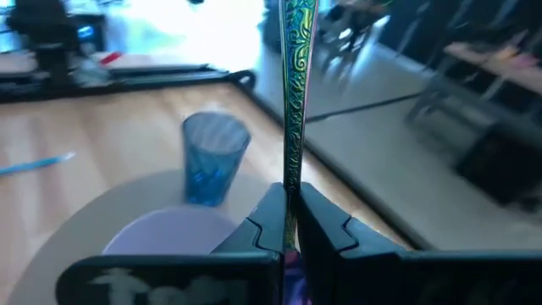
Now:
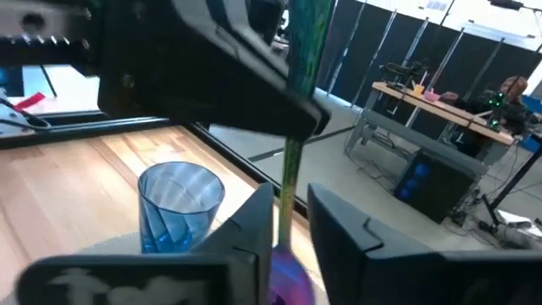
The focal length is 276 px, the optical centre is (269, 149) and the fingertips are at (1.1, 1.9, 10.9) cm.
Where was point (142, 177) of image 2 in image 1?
[185, 123]
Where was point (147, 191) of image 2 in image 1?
[190, 134]
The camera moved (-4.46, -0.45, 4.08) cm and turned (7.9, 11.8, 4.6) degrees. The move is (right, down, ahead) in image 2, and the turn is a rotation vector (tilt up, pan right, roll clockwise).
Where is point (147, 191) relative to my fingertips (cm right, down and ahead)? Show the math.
Same point in image 1: (190, 134)
Lens distortion: small
With the camera's turn undone = (190, 134) rotated by (-7.9, -11.8, -4.6) degrees = (124, 182)
Parallax in x = 124 - 147 = -23 px
Pixels from centre = 124 - 269 = -145 px
Depth = (focal length · move right - pixels from centre · move ahead) / parallax = (276 · (-4.46) - (-145) · 4.08) / (-23) = (-1230.96 - (-591.6)) / (-23) = -639.36 / (-23) = 27.8 cm
Right of the camera = (x - centre x) · depth / focal length = (147 - 269) · 27.8 / 276 = -12.3 cm
Down from the camera = (y - centre y) · depth / focal length = (191 - 149) · 27.8 / 276 = 4.2 cm
Offset = (right, down, depth) - fingertips = (-12.3, 4.2, 27.8) - (1.1, 1.9, 10.9) = (-13.4, 2.3, 16.9) cm
Would closing now pinch that exact spot? no
